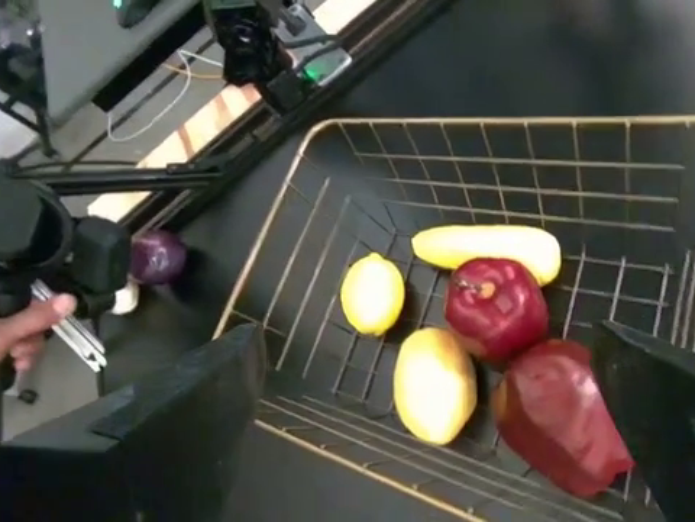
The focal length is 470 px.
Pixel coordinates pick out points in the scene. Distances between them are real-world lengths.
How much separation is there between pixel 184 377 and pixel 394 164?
0.433 metres

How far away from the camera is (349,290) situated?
0.393 m

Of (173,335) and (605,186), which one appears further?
(173,335)

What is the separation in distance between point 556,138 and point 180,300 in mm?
443

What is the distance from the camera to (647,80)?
384 mm

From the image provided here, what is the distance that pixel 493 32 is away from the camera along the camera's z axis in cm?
50.1

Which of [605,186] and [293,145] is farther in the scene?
[293,145]

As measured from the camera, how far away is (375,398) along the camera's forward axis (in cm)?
38.8

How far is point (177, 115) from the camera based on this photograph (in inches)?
101.43

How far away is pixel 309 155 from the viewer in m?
0.562

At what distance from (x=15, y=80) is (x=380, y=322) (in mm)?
3576

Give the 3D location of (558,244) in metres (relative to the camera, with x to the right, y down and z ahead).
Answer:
(0.158, -0.012, 0.338)

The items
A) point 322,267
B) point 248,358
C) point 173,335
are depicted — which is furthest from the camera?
point 173,335

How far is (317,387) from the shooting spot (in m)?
0.421

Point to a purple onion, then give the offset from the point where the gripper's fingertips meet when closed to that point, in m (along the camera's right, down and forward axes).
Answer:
(158,257), offset (-0.233, -0.023, 0.447)

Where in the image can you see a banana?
(484,250)

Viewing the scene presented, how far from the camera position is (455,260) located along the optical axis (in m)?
0.375

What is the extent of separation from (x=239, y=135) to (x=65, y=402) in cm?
38.8

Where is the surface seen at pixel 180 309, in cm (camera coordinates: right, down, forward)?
(-19.1, 5.6, 56.0)
